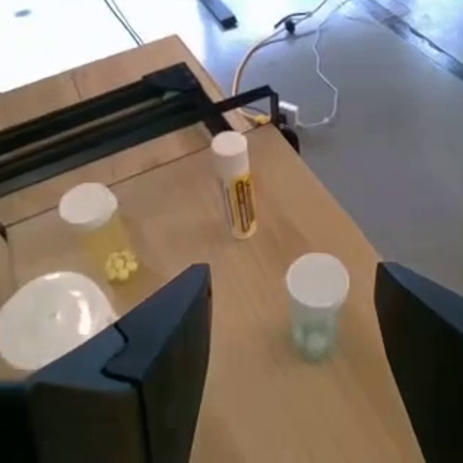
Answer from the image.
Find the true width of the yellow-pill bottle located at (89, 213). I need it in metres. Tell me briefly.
The yellow-pill bottle located at (89, 213) has a width of 0.023 m.

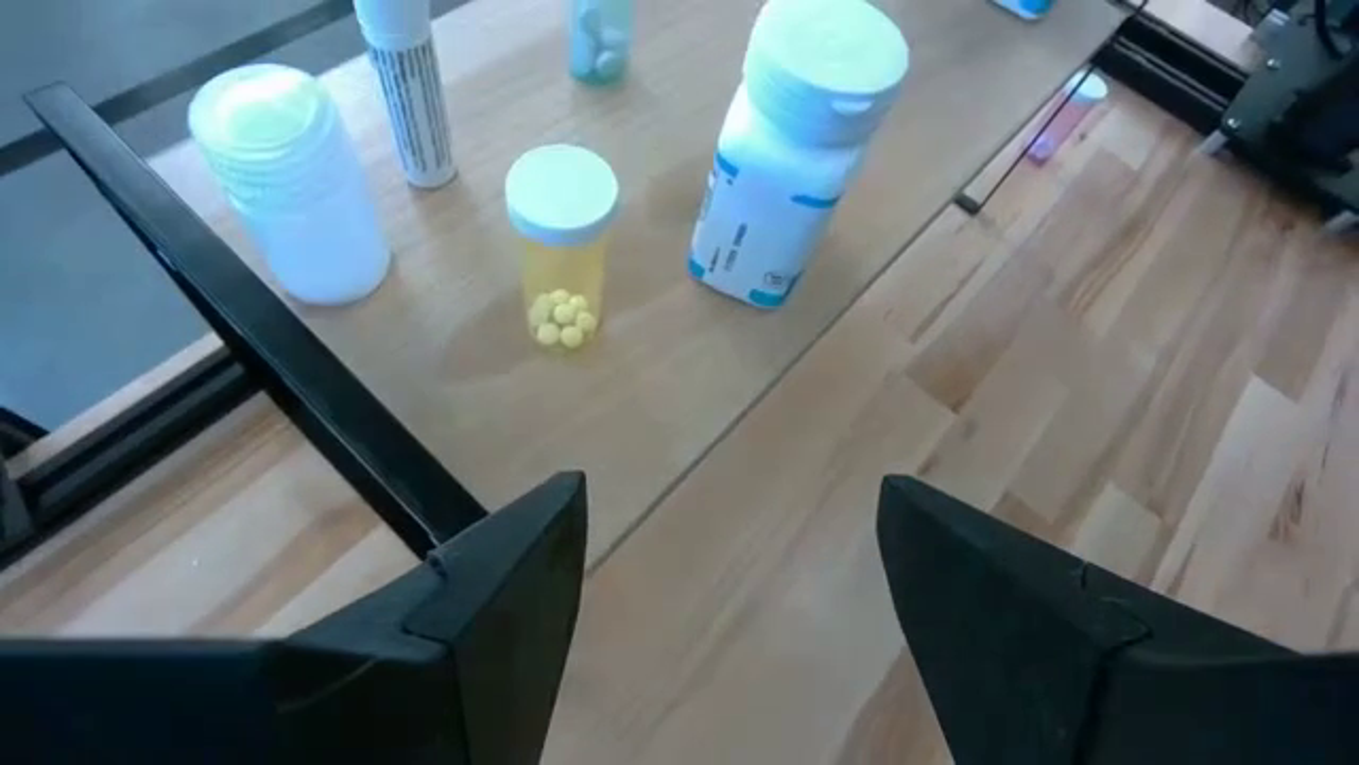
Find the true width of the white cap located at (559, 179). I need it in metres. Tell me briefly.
The white cap located at (559, 179) has a width of 0.025 m.

